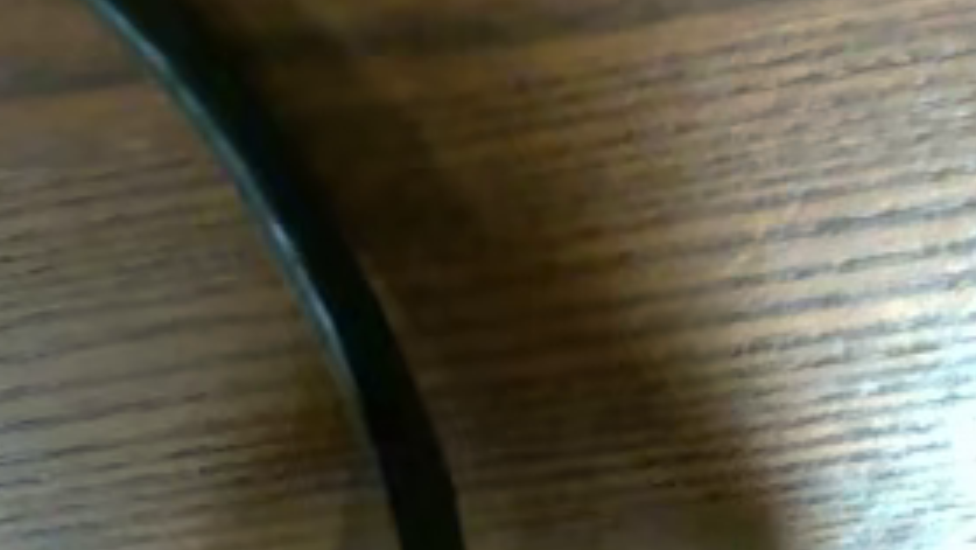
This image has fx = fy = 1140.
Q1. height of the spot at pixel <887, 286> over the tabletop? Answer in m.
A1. 0.000

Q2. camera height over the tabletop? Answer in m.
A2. 0.091

